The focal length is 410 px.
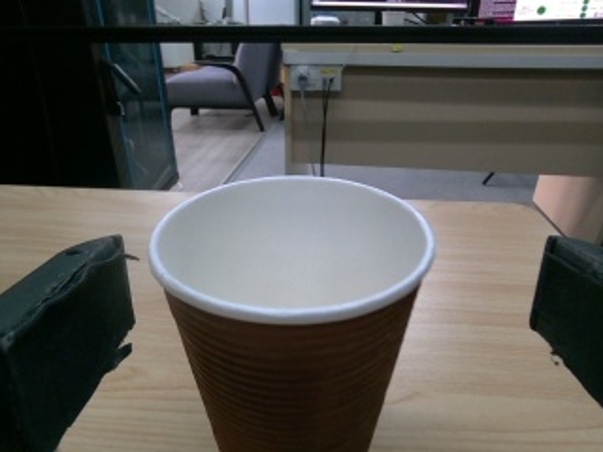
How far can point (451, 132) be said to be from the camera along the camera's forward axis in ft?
4.59

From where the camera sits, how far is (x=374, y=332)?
0.10 meters

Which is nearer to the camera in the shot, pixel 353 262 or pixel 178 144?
pixel 353 262

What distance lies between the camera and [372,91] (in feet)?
4.49

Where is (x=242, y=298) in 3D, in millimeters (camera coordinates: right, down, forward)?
(-24, 29, 163)

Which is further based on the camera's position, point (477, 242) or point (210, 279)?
point (477, 242)

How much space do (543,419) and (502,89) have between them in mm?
1351

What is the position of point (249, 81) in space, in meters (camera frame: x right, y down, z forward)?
(-0.412, -1.145, 3.241)

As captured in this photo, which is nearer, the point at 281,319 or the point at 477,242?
the point at 281,319

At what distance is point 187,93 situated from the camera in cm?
311.6

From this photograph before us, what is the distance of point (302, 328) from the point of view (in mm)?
95

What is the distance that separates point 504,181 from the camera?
222.8 cm

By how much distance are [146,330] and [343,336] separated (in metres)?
0.18

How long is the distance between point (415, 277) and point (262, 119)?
140.01 inches

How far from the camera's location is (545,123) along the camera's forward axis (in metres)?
1.35

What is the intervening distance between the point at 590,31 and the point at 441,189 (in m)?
1.25

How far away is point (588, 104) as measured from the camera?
130.8cm
